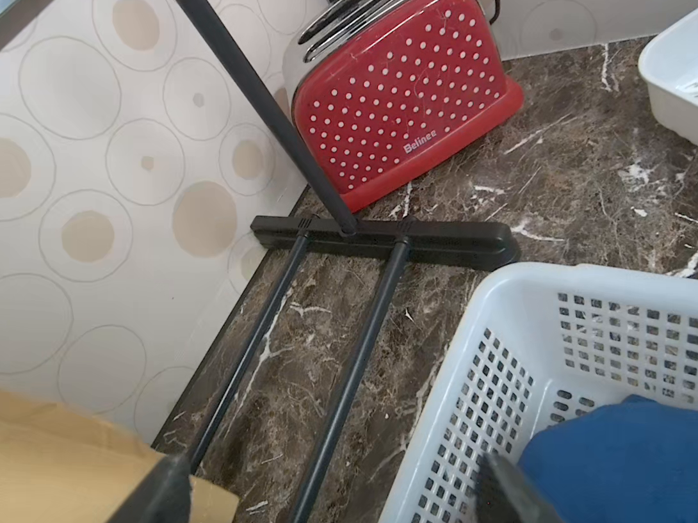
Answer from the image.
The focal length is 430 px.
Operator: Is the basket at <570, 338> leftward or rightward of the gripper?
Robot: right
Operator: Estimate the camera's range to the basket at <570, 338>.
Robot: around 32.2 centimeters
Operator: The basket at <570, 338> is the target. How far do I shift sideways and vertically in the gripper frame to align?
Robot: right 17.8 centimeters, down 12.4 centimeters
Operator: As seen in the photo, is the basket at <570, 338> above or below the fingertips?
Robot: above
